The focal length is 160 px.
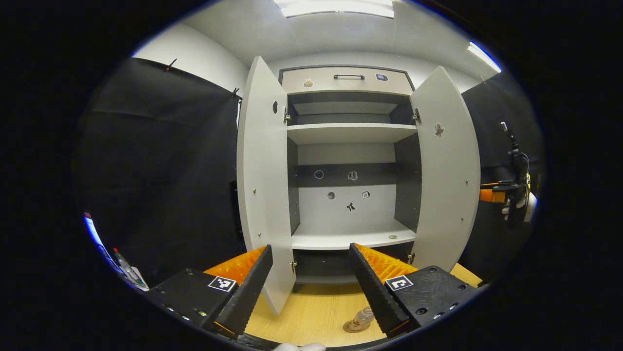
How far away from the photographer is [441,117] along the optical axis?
298 mm

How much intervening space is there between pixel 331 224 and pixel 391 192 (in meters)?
0.34

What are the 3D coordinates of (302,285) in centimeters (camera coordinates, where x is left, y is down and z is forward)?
(6.3, 61.8, 62.5)

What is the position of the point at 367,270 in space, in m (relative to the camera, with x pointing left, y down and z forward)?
(-0.040, 0.079, 0.095)

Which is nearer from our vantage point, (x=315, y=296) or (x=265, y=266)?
(x=265, y=266)

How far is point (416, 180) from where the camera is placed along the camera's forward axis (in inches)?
19.68

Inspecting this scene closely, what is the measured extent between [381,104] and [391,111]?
11.4cm

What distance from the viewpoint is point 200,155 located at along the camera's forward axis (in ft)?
2.40

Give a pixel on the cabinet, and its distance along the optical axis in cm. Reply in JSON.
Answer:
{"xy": [348, 161], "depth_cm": 72.0}

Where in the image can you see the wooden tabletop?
[311, 317]

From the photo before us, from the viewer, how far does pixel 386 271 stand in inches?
3.45

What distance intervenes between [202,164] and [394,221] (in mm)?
1110

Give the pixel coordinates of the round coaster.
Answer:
(351,327)

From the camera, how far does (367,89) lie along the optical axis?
446mm

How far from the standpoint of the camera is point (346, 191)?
0.73m

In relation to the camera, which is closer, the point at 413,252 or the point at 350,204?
the point at 413,252

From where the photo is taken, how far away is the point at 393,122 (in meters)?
0.65

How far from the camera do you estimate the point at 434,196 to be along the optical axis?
37.4 cm

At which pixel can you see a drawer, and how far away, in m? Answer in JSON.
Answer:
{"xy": [346, 80], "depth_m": 0.450}

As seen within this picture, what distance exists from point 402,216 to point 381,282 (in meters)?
0.66

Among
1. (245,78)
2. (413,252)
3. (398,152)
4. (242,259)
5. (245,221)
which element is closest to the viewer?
(242,259)
